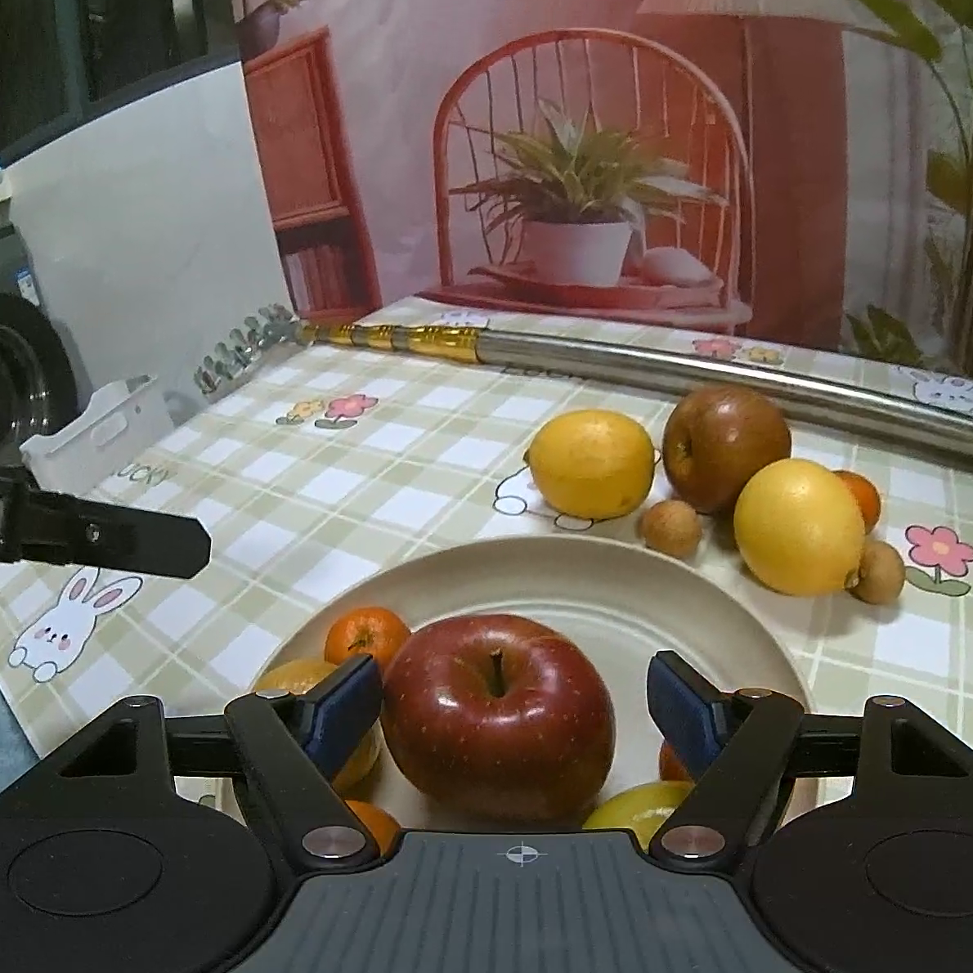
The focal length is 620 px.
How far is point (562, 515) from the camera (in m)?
0.325
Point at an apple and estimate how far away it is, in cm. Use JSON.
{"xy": [499, 718], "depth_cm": 12.9}
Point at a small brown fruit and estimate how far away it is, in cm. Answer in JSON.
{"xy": [672, 529], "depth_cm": 27.4}
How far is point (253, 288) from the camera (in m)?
1.270
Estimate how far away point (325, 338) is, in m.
0.603
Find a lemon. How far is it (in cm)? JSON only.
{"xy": [590, 463], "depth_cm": 28.7}
